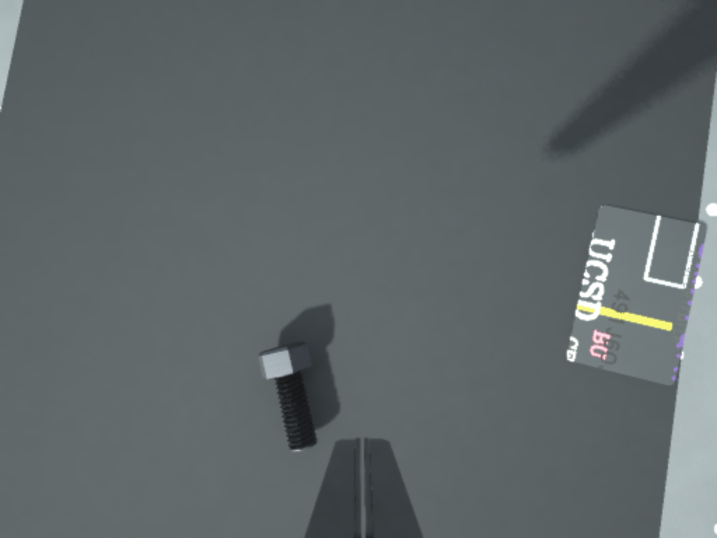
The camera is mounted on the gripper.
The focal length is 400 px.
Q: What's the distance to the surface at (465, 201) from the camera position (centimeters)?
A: 22.5
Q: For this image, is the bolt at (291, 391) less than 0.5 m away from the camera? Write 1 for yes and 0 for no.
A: 1
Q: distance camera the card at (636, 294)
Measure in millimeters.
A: 210
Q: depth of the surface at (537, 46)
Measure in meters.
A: 0.226
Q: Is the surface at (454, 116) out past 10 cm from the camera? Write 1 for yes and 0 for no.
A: 1
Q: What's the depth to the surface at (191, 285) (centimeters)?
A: 24.1
